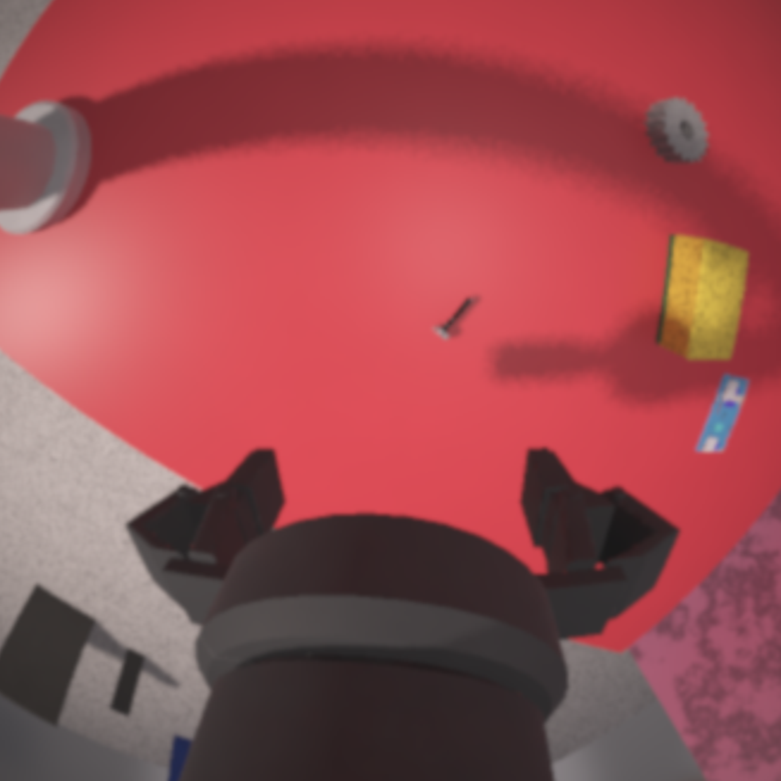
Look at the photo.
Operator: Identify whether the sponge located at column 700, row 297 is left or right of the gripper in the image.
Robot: right
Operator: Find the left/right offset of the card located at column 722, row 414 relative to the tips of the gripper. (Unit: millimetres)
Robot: right by 317 millimetres
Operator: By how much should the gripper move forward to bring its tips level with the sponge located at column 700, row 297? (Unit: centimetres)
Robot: 13.1 centimetres
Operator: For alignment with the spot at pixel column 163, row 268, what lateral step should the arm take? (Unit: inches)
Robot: left by 6.0 inches
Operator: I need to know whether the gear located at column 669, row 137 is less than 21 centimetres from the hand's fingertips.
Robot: no
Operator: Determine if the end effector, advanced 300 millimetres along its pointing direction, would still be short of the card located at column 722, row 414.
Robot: no
